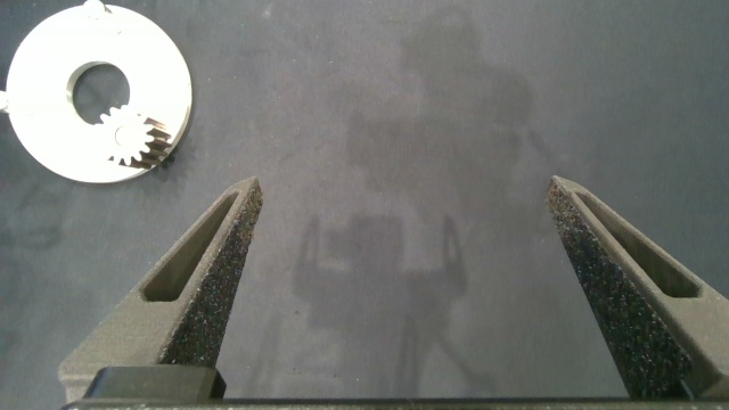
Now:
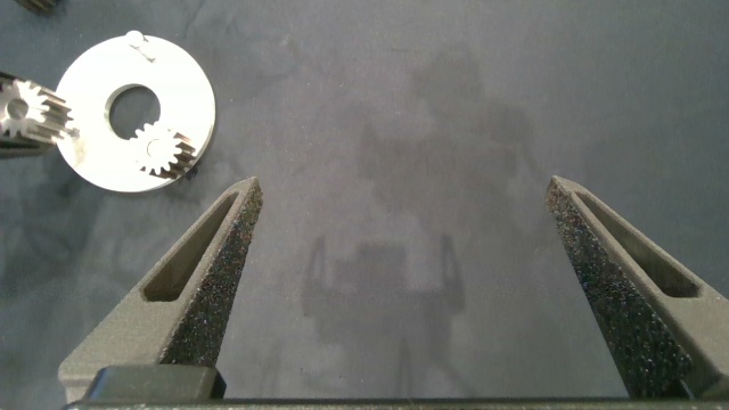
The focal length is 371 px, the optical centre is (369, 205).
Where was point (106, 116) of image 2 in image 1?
[69, 98]
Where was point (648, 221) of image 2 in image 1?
[661, 209]
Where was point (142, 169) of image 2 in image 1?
[111, 158]
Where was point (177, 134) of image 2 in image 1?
[148, 120]
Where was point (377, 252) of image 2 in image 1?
[372, 245]
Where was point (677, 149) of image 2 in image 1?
[695, 131]
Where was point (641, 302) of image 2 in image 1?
on the gripper
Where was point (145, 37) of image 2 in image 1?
[106, 6]
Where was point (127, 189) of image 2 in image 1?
[96, 180]
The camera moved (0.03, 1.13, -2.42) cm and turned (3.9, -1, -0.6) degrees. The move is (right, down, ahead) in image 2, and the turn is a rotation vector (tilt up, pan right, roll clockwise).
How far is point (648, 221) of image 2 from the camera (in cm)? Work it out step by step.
Same point in image 1: (661, 209)
Lens distortion: small
With the camera's turn undone = (661, 209) rotated by (-3.9, 1, 0.6) degrees = (672, 238)
Parallax in x = 672 - 648 = 24 px
Pixels from centre = 672 - 369 = 303 px
Depth = (focal length · move right - pixels from centre · move ahead) / parallax = (371 · 0.03 - 303 · (-2.42)) / 24 = (11.13 - (-733.26)) / 24 = 744.39 / 24 = 31.0 cm
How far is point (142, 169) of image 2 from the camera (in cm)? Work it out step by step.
Same point in image 1: (111, 158)
Lens distortion: small
With the camera's turn undone = (111, 158) rotated by (-3.9, 1, 0.6) degrees = (122, 181)
Parallax in x = 122 - 142 = -20 px
Pixels from centre = 122 - 369 = -247 px
Depth = (focal length · move right - pixels from centre · move ahead) / parallax = (371 · 0.03 - (-247) · (-2.42)) / (-20) = (11.13 - 597.74) / (-20) = -586.61 / (-20) = 29.3 cm
